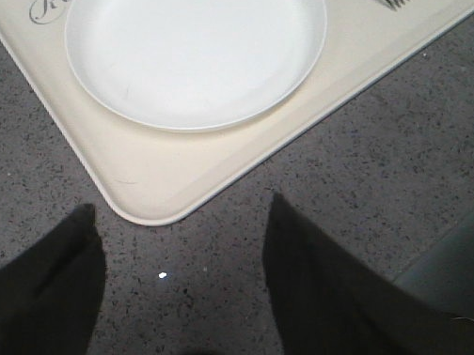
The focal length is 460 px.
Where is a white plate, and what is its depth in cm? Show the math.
Location: (197, 27)
Endpoints: (66, 29), (325, 29)
Span in pixels = 325 − 66 = 259 px
True span ≈ 18.1 cm
Distance from the camera = focal length × true span / span in pixels = 460 × 18.1 / 259 = 32.1 cm
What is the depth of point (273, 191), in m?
0.277
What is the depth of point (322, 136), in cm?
29.2
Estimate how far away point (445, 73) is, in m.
0.305
